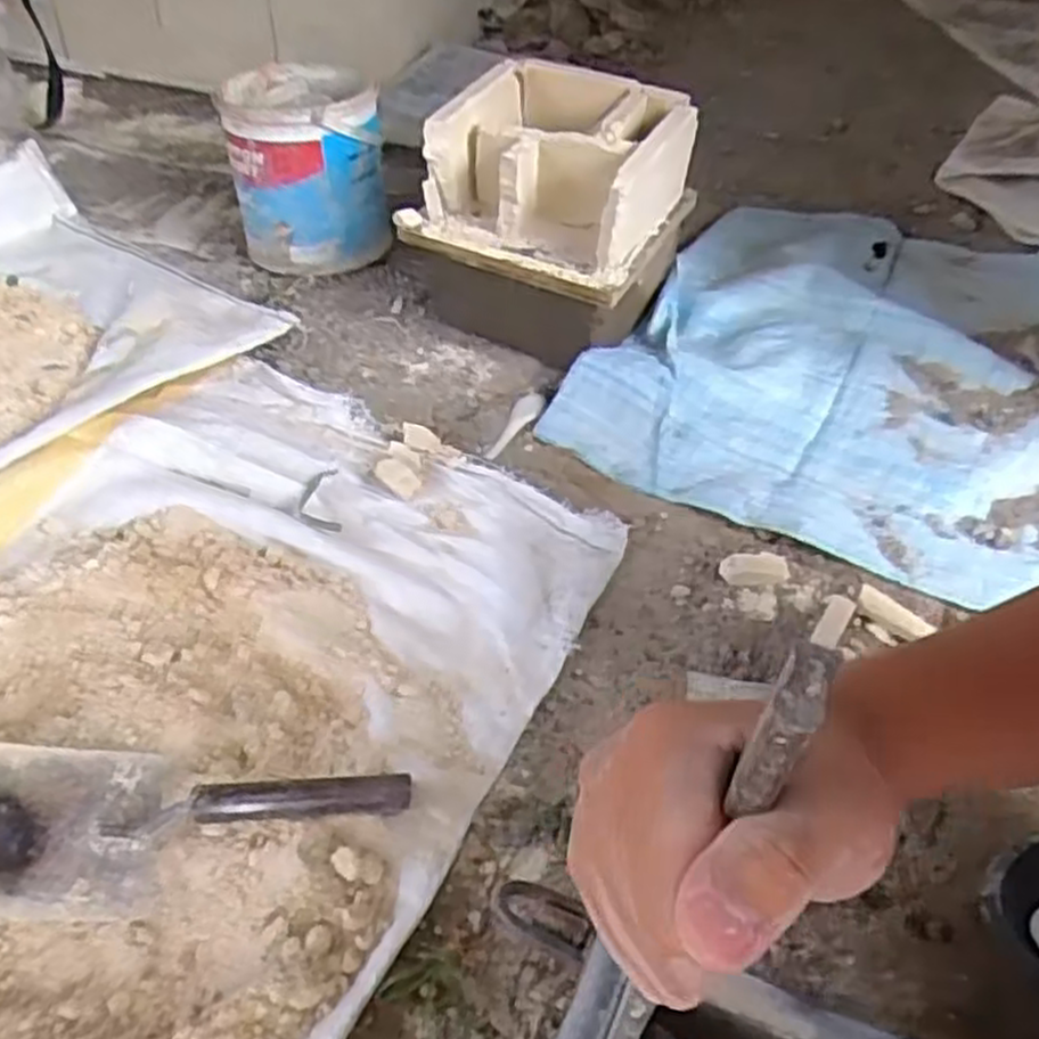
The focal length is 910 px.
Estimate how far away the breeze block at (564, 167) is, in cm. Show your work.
Endpoints: (425, 120), (680, 202)
True size ≈ 27.4 cm
Size in pixels = √((680 - 425)² + (202 - 120)²) = 268 px
Depth = focal length × true size / size in pixels = 910 × 27.4 / 268 = 93.0 cm
